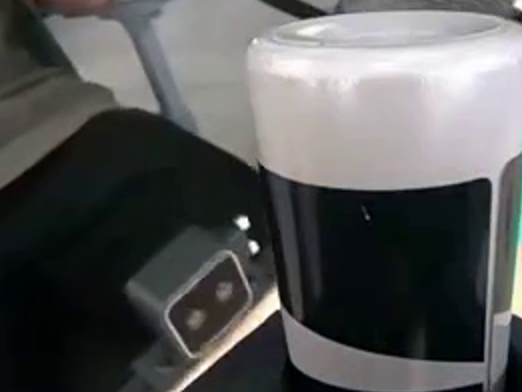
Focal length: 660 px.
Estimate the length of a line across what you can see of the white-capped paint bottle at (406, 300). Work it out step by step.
True size ≈ 2.8 cm
Edges: (281, 300), (511, 300)
Size in the image = 511 − 281 = 230 px
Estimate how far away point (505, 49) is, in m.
0.07
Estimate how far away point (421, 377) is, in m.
0.08
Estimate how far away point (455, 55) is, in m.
0.06
